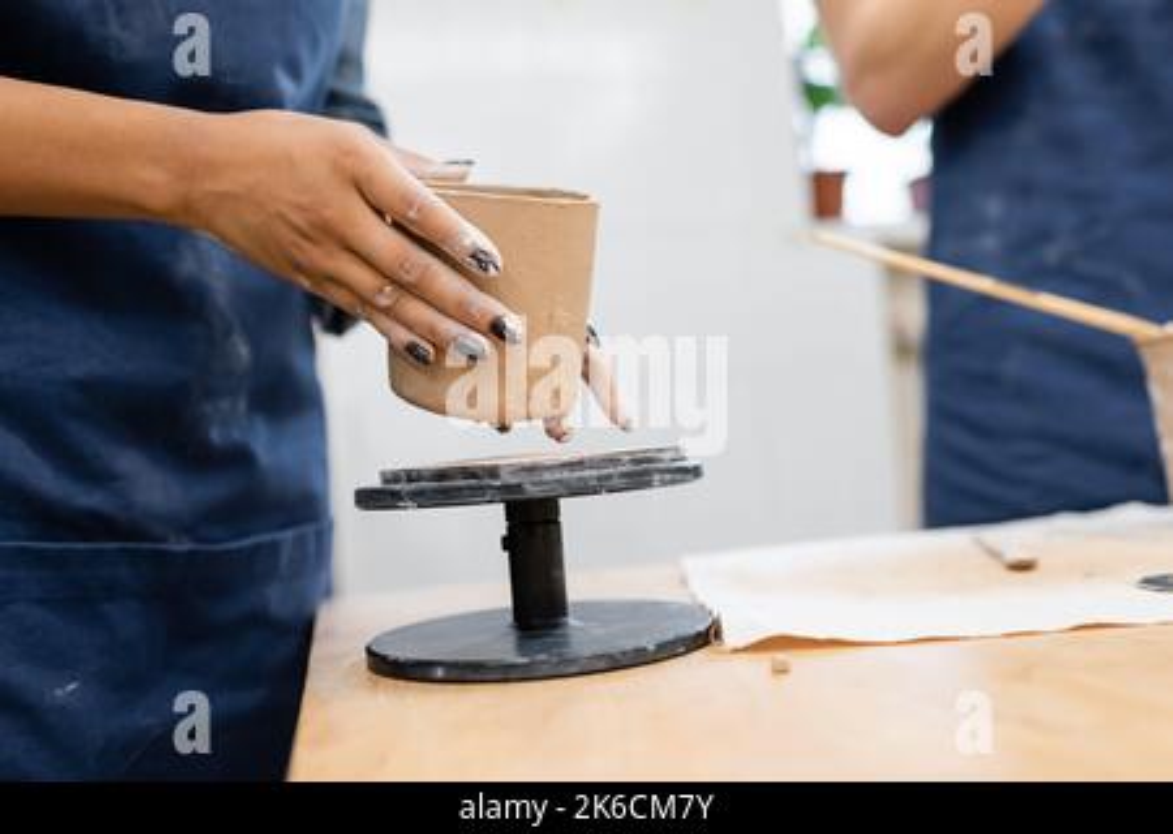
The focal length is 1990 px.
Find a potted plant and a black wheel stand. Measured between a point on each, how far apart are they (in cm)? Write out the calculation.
Potted plant: pixel (817, 121), depth ≈ 283.8 cm
Black wheel stand: pixel (535, 577), depth ≈ 106.0 cm
Gap in the image plane ≈ 62.1 cm
Depth gap = 283.8 - 106.0 = 177.8 cm
Distance = √(gap in the image plane² + depth gap²) = √(62.1² + 177.8²) = 188.3 cm
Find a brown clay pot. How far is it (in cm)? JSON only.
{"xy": [530, 295], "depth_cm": 103.7}
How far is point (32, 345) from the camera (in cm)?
116.6
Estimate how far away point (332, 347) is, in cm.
224.1
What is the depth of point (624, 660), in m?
0.976
